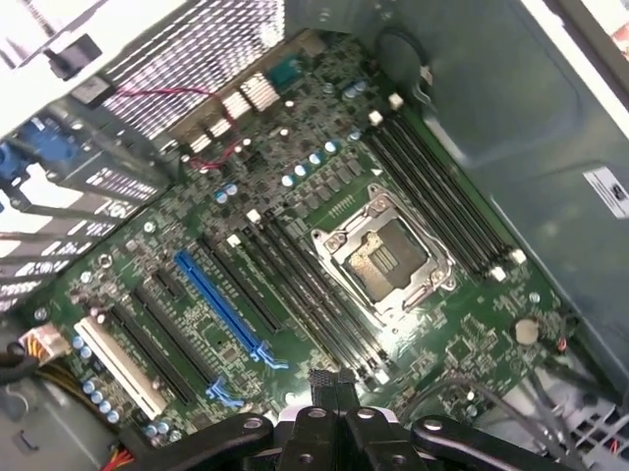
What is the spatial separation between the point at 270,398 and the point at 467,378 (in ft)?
0.481

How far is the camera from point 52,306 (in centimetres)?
28.2

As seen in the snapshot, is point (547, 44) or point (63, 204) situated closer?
point (547, 44)

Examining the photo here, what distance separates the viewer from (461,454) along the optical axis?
0.278ft

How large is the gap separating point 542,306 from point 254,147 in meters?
0.258

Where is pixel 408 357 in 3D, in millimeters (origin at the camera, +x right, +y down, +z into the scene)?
(73, 91, 297)

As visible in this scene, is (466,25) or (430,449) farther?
(466,25)

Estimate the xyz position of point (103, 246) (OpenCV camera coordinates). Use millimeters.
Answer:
(-156, 5, 286)

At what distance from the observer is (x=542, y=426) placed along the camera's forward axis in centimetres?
31.7

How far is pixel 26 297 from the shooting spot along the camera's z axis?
274mm

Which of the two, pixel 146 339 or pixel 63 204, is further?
pixel 146 339

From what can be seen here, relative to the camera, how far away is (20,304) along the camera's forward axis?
27.7 centimetres

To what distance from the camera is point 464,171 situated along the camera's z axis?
30.1 centimetres

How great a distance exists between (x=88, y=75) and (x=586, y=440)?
0.398 metres

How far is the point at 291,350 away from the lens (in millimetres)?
292

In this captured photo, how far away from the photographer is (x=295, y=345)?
292 millimetres

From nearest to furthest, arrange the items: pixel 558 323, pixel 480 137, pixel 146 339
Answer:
pixel 480 137 < pixel 146 339 < pixel 558 323

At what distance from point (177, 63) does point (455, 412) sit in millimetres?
305

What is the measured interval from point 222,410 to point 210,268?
4.20 inches

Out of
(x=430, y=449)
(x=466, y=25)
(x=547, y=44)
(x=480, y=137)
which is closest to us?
(x=430, y=449)

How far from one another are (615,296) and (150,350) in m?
0.317

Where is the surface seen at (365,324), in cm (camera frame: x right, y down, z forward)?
(3.9, 6.4, 29.4)

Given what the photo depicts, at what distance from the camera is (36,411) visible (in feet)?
0.800
